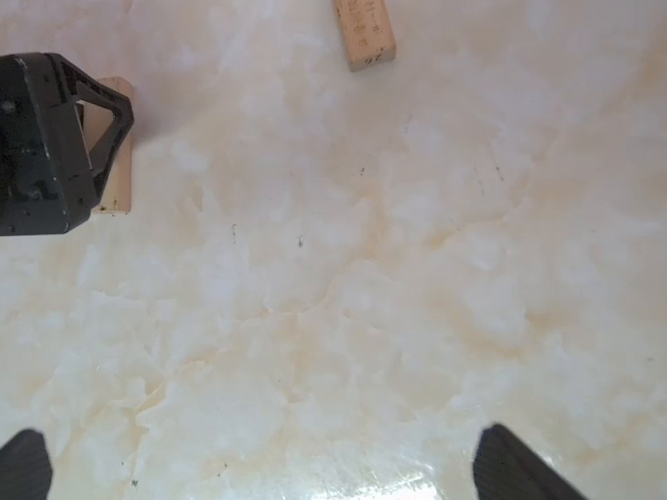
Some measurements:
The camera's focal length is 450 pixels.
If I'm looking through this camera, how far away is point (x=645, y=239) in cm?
24.0 centimetres
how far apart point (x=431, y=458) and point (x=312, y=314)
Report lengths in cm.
8.5 centimetres
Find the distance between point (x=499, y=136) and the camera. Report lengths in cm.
24.4 centimetres
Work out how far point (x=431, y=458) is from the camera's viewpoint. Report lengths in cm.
24.5 centimetres
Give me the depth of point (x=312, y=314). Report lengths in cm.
24.9 centimetres
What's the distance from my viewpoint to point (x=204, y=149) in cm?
25.4 centimetres
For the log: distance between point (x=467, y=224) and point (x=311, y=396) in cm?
11.5 centimetres
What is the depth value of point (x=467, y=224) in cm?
24.5 centimetres
